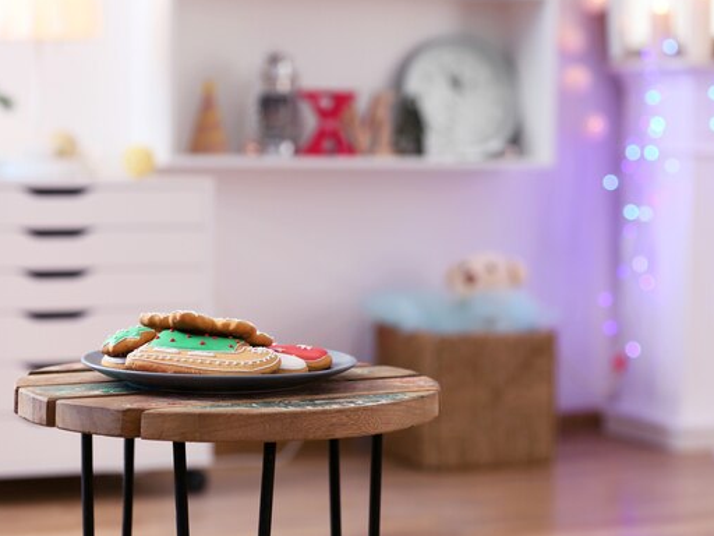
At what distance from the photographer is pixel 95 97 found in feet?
11.9

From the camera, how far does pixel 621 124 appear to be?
165 inches

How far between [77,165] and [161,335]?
1.62m

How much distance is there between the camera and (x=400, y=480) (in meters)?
3.49

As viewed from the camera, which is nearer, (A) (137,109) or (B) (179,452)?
(B) (179,452)

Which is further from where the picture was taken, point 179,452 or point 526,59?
point 526,59

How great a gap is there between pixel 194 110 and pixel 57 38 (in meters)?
0.47

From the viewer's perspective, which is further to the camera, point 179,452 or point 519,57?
point 519,57

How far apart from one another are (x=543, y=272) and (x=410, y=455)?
0.77m

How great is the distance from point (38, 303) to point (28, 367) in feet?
0.47

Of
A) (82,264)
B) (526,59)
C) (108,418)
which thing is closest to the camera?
(108,418)

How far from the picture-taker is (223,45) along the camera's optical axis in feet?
12.1

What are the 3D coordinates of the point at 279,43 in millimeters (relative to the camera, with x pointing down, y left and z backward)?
(-586, 202, -3760)

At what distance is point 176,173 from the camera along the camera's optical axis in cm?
369

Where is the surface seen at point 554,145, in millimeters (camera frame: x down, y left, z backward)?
(-333, -538, -3909)

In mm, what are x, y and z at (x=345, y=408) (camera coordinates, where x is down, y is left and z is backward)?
(152, 13, -1564)

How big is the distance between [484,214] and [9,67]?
4.46 feet

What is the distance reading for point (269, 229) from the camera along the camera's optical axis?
3803 mm

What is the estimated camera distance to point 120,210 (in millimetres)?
3219

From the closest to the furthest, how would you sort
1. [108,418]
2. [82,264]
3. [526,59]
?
1. [108,418]
2. [82,264]
3. [526,59]

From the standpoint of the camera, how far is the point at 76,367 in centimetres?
188

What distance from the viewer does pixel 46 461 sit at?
10.5 ft

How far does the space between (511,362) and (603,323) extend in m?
0.64
